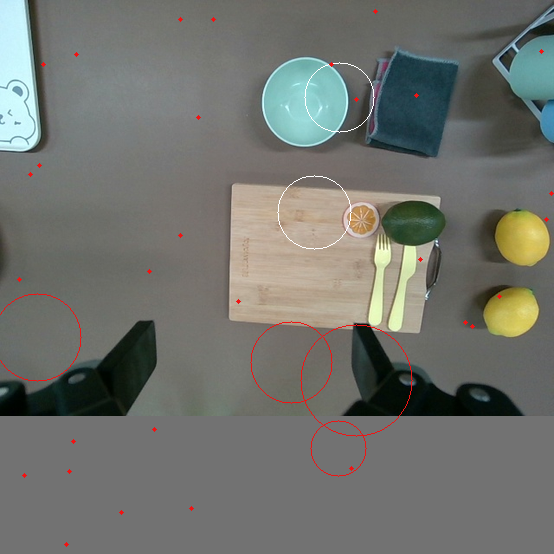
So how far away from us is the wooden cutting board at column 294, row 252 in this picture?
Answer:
549 mm from the camera.
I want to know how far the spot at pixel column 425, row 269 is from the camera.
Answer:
Its depth is about 546 mm.
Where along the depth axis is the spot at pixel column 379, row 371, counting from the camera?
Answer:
That's 114 mm.
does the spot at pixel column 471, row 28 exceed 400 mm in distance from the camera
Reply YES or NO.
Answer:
YES
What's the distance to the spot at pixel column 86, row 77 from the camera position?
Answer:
It's roughly 524 mm from the lens.
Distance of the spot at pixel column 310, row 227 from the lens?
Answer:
Close to 539 mm.
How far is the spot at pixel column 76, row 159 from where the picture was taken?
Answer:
Approximately 551 mm.
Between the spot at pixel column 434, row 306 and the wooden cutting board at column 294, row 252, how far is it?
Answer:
Around 257 mm.
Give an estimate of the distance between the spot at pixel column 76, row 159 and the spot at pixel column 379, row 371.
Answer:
It's about 589 mm.
